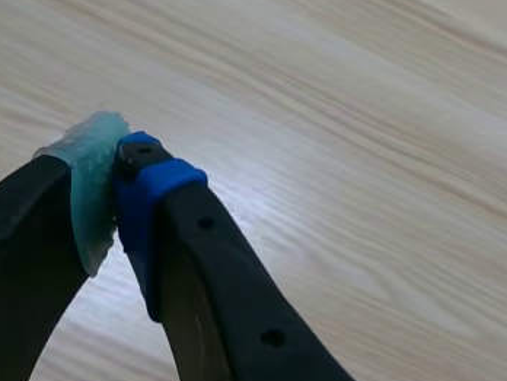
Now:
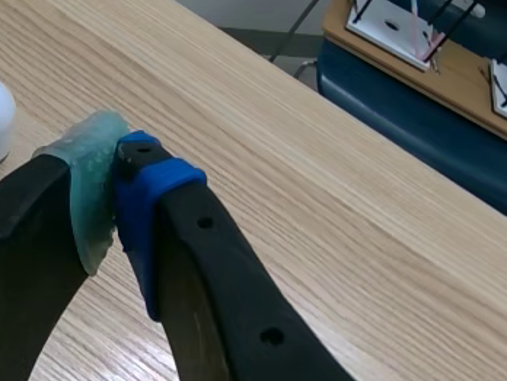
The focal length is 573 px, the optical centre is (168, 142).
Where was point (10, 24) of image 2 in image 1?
out of view
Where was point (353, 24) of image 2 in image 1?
out of view
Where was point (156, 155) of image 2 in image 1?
on the gripper
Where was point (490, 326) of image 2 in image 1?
[421, 13]
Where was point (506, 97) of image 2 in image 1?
out of view
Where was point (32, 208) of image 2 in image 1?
on the gripper
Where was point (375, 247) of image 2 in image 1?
out of view
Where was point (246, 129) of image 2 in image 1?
out of view
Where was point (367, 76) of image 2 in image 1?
out of view
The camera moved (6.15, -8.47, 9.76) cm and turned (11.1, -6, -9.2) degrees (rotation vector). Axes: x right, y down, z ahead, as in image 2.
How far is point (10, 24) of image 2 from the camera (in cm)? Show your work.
Match in image 1: out of view, so can't triangulate
Estimated depth ≈ 35.4 cm
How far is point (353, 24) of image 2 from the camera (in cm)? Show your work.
Match in image 1: out of view, so can't triangulate
Estimated depth ≈ 100.6 cm
